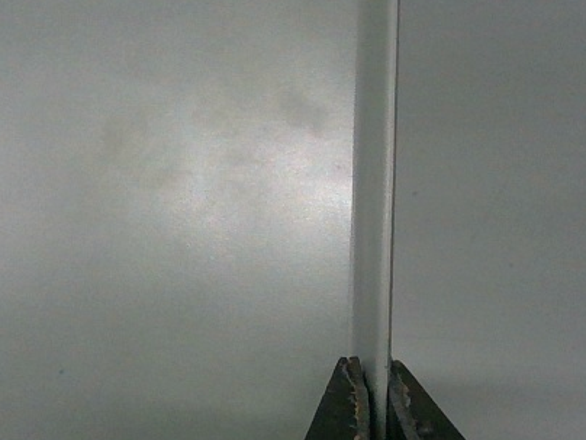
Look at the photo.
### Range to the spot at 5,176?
around 0.133 metres

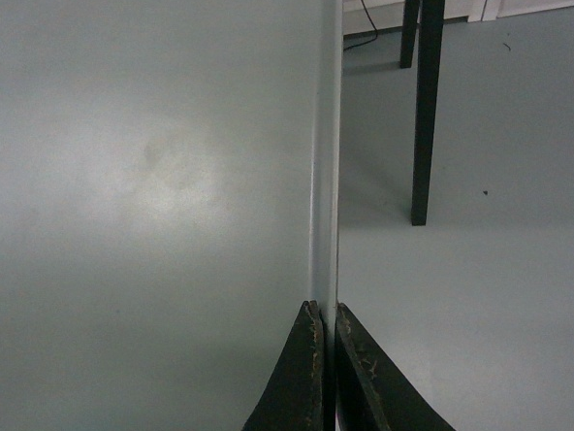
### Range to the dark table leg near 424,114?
around 0.767 metres

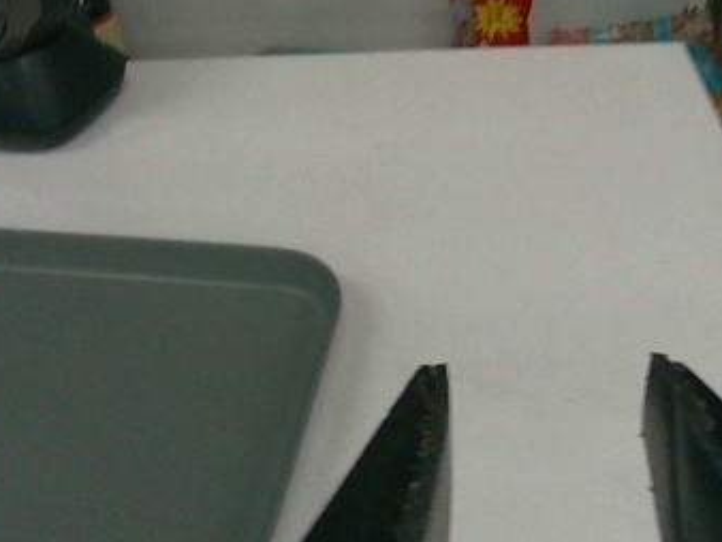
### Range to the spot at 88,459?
around 0.329 metres

